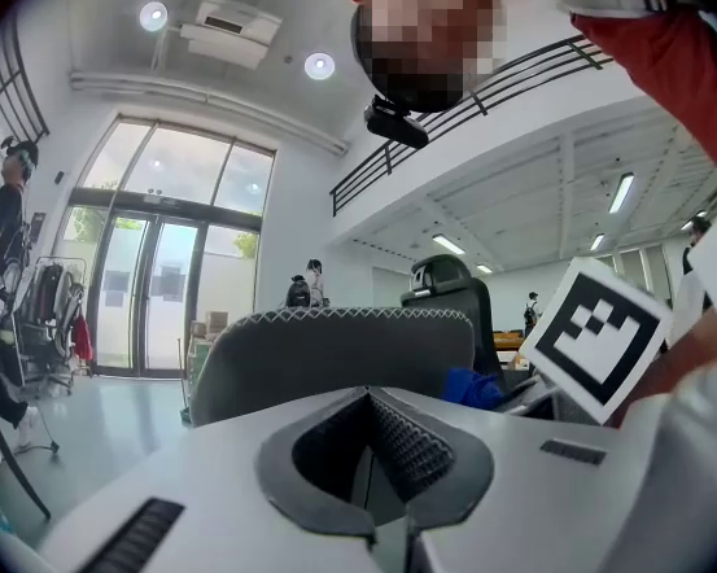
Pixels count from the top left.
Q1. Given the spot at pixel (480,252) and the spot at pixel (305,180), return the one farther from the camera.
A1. Farther: the spot at pixel (480,252)

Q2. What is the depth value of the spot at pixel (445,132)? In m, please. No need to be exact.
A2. It's roughly 2.1 meters from the lens.

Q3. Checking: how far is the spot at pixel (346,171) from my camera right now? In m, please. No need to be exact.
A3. That's 3.9 meters.

